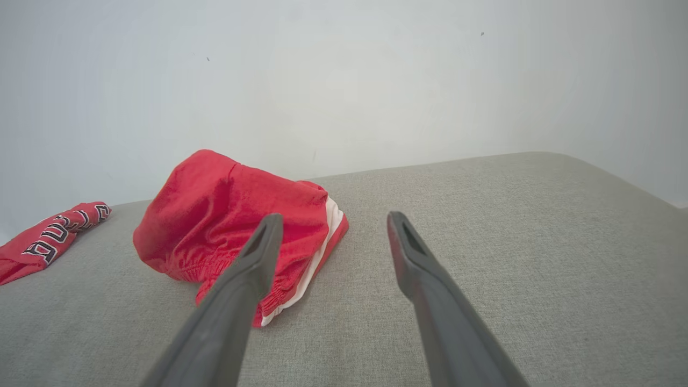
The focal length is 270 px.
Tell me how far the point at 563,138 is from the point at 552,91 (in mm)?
115

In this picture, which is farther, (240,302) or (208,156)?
(208,156)

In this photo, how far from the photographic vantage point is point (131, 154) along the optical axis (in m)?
0.693

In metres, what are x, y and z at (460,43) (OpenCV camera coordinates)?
(0.234, -0.348, 0.525)

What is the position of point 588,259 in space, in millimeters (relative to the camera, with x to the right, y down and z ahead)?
(222, 42, 233)

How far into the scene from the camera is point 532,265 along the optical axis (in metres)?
0.236

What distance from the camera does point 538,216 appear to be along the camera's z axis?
29.3 centimetres

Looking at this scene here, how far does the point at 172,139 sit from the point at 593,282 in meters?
0.834

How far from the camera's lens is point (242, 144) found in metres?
0.658

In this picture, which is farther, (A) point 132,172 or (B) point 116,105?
(A) point 132,172

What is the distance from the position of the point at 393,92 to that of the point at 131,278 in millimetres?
571

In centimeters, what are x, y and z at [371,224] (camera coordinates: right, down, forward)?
(3.1, 1.4, 32.2)

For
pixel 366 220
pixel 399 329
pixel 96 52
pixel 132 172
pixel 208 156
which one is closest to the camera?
pixel 399 329

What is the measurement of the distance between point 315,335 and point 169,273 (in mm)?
167

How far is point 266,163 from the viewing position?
0.676 metres

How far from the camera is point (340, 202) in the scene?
15.09 inches

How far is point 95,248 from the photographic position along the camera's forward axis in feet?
1.259

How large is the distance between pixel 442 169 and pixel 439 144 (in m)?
0.209

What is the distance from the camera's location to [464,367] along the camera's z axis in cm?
5.7

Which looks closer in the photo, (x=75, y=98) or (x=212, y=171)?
(x=212, y=171)

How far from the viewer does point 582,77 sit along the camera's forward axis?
0.532 m

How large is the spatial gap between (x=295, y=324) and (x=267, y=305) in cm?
4.2

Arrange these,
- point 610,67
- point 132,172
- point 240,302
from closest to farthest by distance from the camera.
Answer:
point 240,302 < point 610,67 < point 132,172
